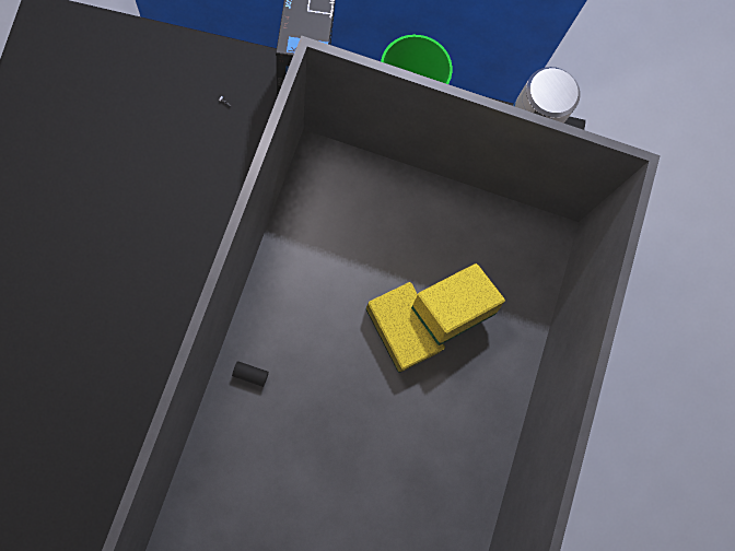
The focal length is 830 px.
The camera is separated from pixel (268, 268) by 40.8 in.
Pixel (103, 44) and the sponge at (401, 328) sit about 21.6 in from each other.
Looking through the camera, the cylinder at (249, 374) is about 38.7 in away.
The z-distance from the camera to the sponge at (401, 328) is 39.2 in.
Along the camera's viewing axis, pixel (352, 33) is 61.8 in out.
